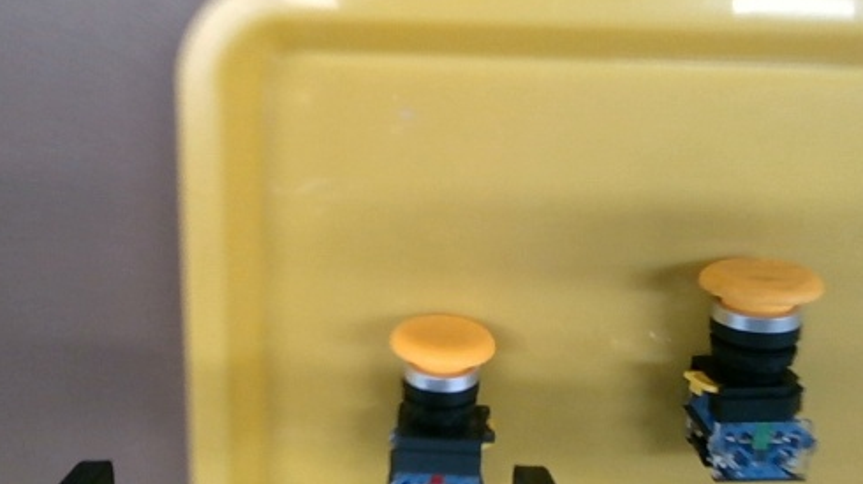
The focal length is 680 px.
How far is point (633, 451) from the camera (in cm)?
28.2
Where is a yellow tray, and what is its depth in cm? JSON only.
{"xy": [527, 157], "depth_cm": 26.0}
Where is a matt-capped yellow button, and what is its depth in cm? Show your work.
Position in the image: (441, 345)
Edges: (391, 345), (494, 345)
Apparent size = 494 − 391 = 103 px
True size ≈ 3.8 cm
Distance = focal length × true size ÷ apparent size = 680 × 3.8 ÷ 103 = 25.1 cm
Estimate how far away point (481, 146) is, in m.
0.260
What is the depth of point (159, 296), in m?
0.282
